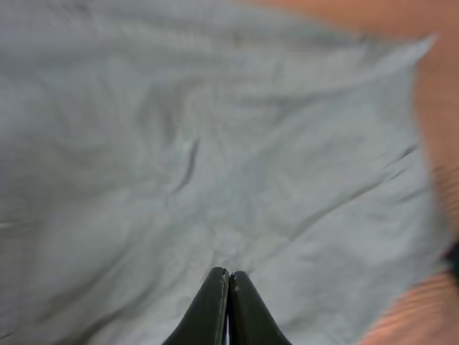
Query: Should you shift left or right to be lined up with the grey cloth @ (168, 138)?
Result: left
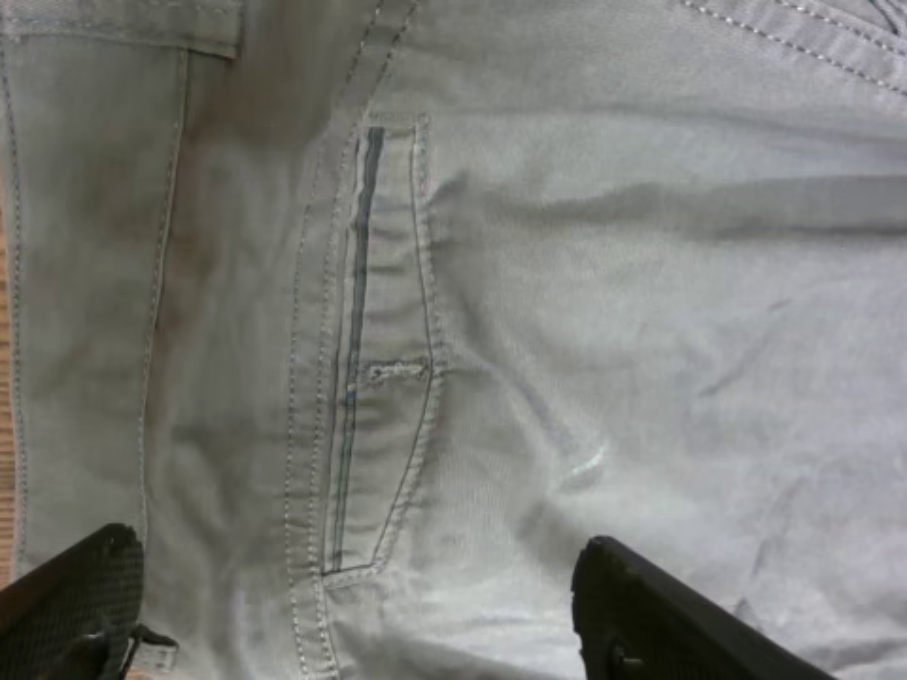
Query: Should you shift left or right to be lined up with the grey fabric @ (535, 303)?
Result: right
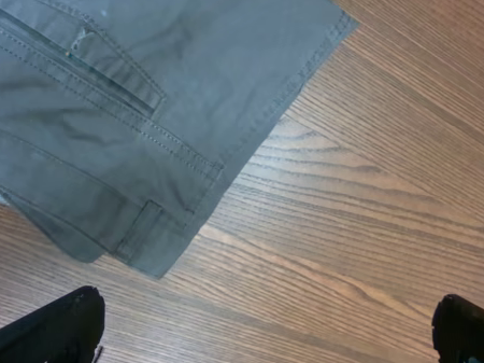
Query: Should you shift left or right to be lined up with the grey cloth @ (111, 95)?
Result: left
